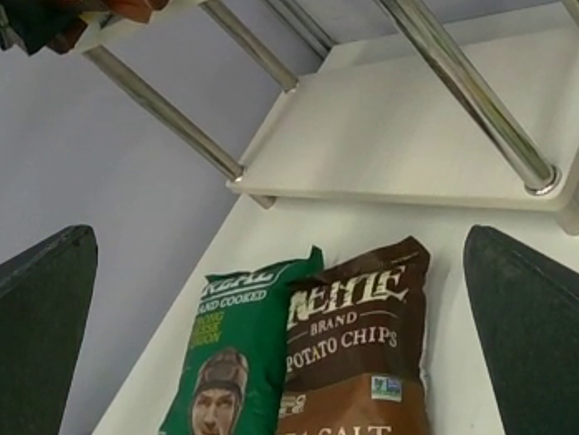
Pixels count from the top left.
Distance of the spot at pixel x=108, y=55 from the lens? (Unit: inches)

29.8in

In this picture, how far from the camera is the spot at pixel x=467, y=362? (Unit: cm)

55.9cm

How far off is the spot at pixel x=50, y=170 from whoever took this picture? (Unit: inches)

34.2in

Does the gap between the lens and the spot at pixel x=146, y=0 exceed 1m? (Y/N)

N

